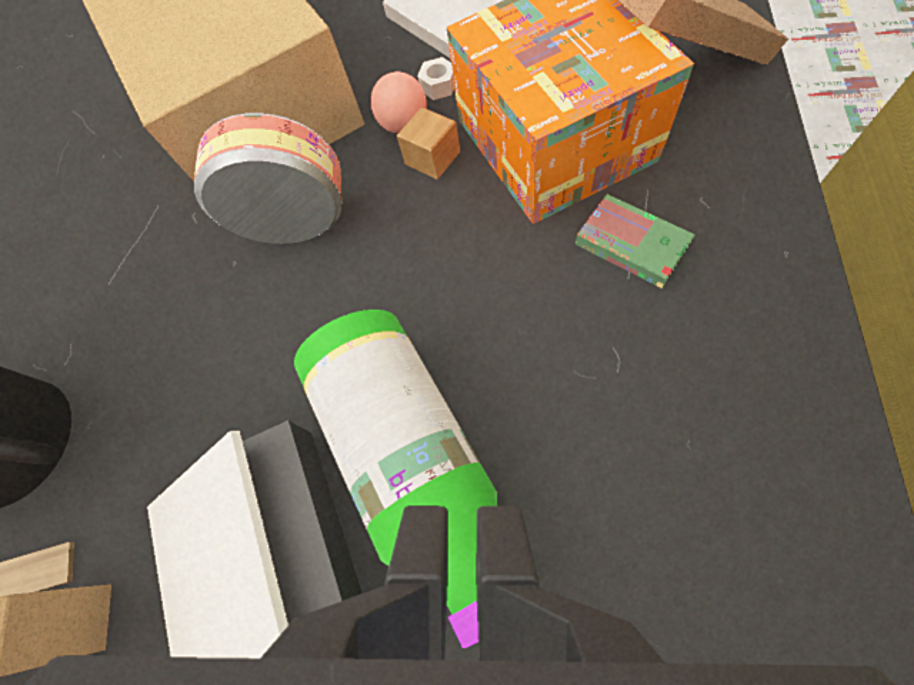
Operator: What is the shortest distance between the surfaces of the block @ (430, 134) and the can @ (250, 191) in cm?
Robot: 5
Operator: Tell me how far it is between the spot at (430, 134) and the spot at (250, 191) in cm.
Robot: 12
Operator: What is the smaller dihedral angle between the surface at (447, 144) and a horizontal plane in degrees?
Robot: 89
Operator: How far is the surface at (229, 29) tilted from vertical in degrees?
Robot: 90
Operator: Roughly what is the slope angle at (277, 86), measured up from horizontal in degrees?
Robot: 90
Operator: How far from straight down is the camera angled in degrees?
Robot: 23
